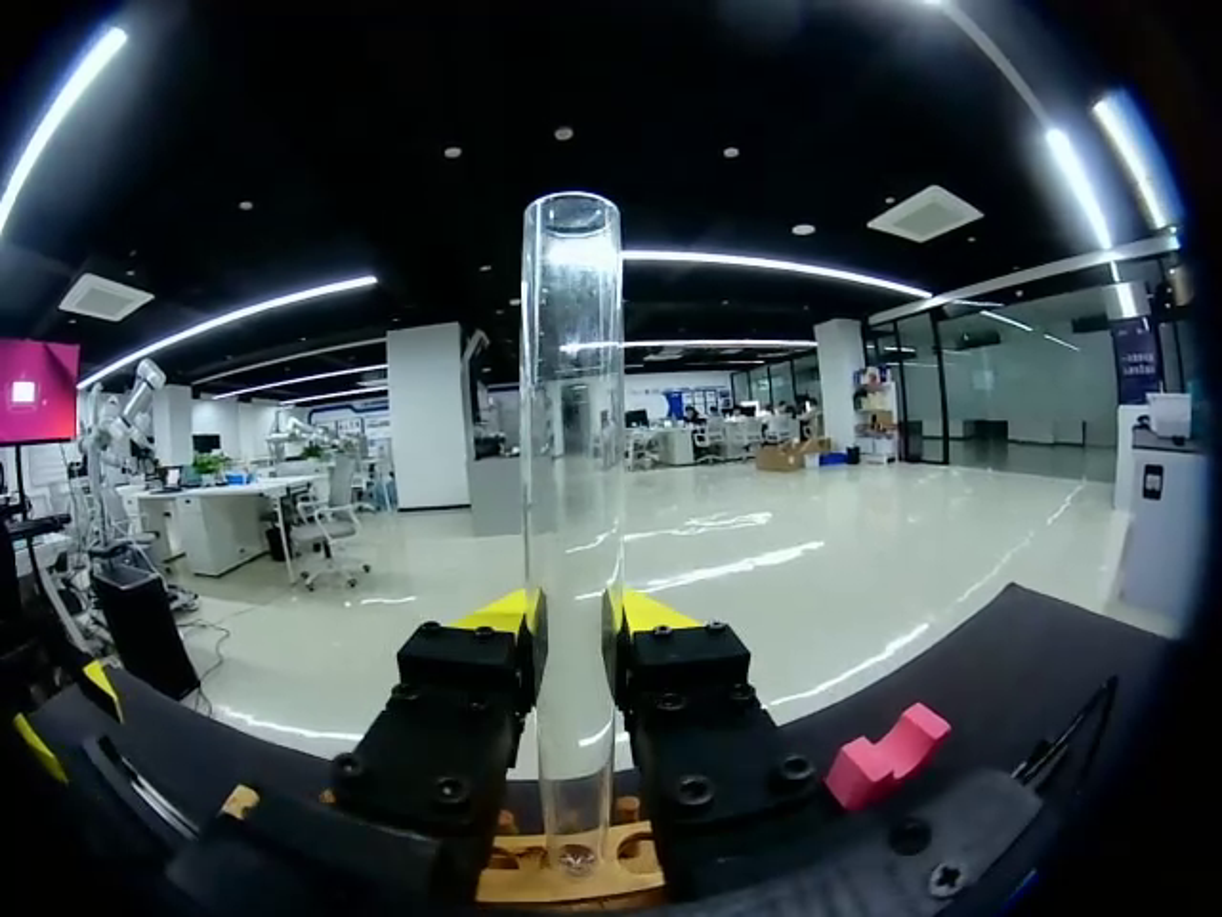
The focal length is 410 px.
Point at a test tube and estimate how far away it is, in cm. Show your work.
Location: (569, 247)
Edges: (524, 533), (621, 533)
Size in pixels = 621 - 524 = 97 px
Actual size ≈ 2.2 cm
Distance from the camera = focal length × actual size / size in pixels = 410 × 2.2 / 97 = 9.3 cm
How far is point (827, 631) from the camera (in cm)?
154.2
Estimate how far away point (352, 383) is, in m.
5.245
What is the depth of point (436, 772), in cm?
4.5
